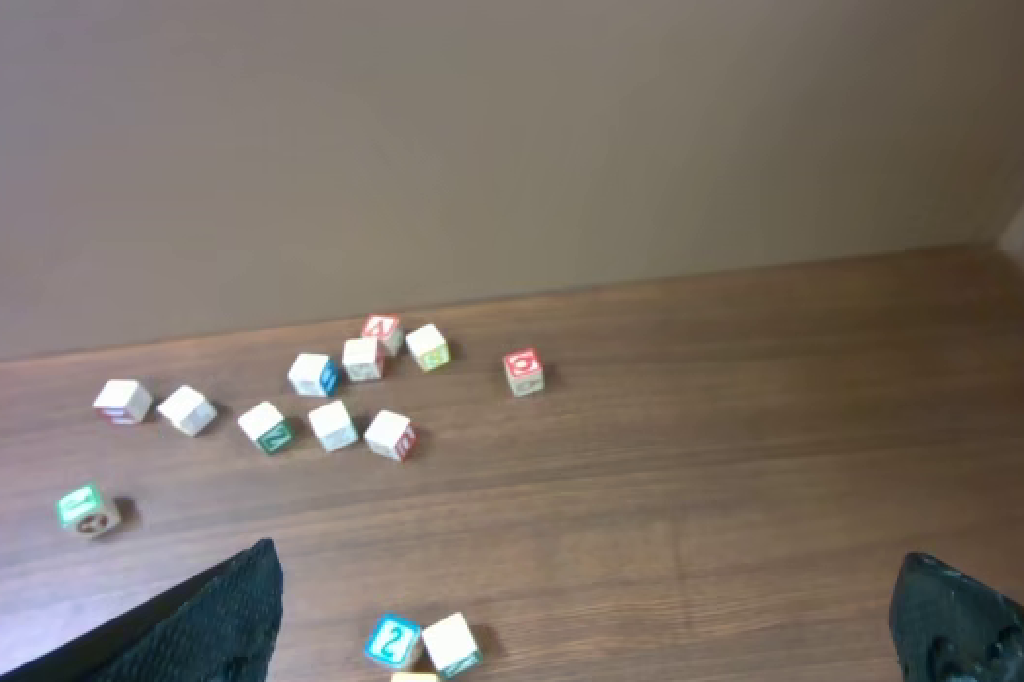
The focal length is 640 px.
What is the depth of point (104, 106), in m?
0.488
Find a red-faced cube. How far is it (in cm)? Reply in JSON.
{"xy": [524, 370], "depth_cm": 60.7}
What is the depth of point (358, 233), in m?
0.616
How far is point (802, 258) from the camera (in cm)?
74.2
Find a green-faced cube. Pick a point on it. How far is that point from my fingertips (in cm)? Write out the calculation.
Where the fingertips would meet: at (584, 582), depth ~ 9.5 cm
Green-faced cube: at (90, 518), depth ~ 51.8 cm
Ahead = object depth - fingertip depth = 51.8 - 9.5 = 42.3 cm
Right of the fingertips ~ -40.8 cm
Down from the fingertips ~ 10.4 cm
Total distance = sqrt(ahead**2 + right**2 + down**2) = sqrt(42.3**2 + (-40.8)**2 + 10.4**2) = 59.7 cm
